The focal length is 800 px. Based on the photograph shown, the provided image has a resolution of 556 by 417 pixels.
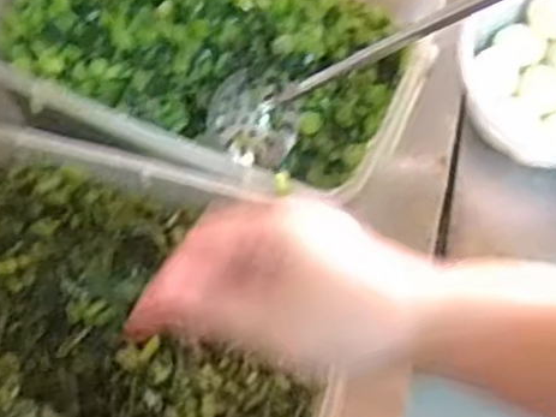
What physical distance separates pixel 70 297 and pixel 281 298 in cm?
22.4

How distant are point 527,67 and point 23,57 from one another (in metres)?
0.40

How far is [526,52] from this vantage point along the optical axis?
2.224 feet

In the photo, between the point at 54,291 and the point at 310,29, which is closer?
the point at 54,291

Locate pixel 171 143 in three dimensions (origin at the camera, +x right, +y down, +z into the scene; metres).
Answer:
(-0.071, -0.042, 0.533)

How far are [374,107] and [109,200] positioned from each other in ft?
0.68

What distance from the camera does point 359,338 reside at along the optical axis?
0.34 m

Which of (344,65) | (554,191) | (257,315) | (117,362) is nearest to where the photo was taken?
(257,315)

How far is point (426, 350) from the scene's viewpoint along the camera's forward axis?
0.34 metres

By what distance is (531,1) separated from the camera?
67.9cm

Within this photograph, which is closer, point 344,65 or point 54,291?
point 54,291

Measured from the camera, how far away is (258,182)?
51.9 centimetres

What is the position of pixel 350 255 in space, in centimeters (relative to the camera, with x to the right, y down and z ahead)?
(3.0, 2.0, 33.3)

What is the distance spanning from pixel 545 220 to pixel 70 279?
1.239 feet

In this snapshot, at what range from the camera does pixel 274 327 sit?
0.33 metres

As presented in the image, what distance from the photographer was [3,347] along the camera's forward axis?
0.49m

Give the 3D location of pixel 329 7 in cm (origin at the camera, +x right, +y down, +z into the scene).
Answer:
(3.8, -14.7, 60.8)

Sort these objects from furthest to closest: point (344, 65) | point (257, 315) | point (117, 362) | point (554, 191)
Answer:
point (554, 191), point (344, 65), point (117, 362), point (257, 315)

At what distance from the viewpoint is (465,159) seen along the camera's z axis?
0.68m

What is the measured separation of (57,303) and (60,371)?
1.74 inches

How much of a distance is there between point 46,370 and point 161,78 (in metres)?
0.22

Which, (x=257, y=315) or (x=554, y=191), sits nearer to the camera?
(x=257, y=315)

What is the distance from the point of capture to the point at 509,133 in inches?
25.32
